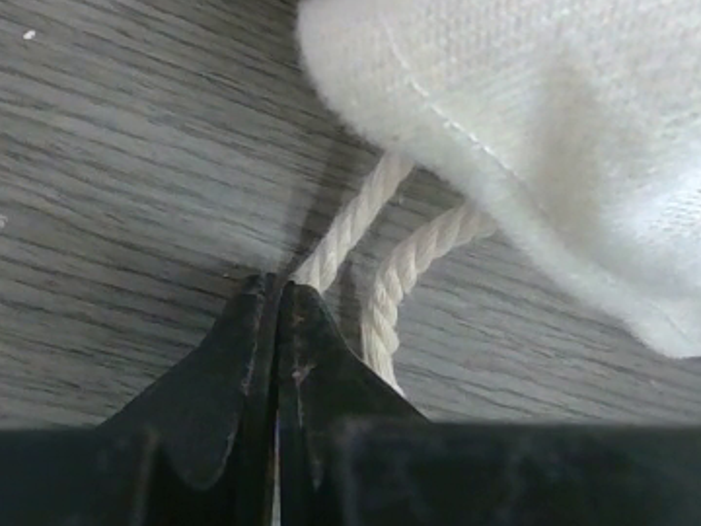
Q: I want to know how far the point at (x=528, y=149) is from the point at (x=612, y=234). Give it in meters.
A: 0.014 metres
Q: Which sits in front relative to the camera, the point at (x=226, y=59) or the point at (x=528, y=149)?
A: the point at (x=528, y=149)
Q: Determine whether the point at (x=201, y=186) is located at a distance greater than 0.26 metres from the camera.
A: no
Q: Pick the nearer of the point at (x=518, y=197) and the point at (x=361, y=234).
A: the point at (x=518, y=197)
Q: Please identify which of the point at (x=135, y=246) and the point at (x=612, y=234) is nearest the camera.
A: the point at (x=612, y=234)
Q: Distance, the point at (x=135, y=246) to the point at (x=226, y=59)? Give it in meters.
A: 0.036 metres
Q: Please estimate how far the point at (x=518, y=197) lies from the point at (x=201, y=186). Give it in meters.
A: 0.084 metres
